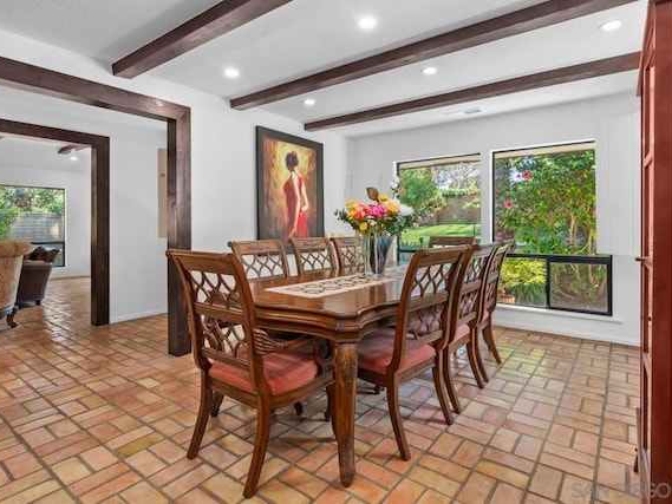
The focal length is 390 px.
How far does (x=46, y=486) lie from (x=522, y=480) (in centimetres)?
210

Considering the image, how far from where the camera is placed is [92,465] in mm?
1884

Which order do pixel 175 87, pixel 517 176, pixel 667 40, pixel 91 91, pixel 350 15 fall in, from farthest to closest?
pixel 517 176 > pixel 175 87 > pixel 91 91 > pixel 350 15 > pixel 667 40

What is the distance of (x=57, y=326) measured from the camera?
181 inches

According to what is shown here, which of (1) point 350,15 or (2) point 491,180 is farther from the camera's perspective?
(2) point 491,180

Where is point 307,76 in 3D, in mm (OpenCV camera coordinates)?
(-244, -1535, 3399)

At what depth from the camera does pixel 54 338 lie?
4.10 m

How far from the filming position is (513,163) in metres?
4.46

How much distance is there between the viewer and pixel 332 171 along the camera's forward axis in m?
5.40

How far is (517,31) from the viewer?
2370 mm

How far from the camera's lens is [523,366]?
3.14m

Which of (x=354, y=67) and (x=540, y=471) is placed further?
(x=354, y=67)

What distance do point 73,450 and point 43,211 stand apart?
875cm

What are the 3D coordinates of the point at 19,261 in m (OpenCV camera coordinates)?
(-3.61, 0.11, 4.53)

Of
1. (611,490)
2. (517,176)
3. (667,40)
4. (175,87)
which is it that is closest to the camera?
(667,40)

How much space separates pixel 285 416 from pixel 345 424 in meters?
0.77

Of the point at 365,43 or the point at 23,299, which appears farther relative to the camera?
the point at 23,299

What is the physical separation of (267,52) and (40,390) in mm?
2925

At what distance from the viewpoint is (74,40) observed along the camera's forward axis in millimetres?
2729

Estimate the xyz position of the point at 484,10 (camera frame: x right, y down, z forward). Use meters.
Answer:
(0.89, -1.45, 2.31)

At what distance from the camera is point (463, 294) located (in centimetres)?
225

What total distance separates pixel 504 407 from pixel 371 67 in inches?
102

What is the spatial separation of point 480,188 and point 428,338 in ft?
10.2
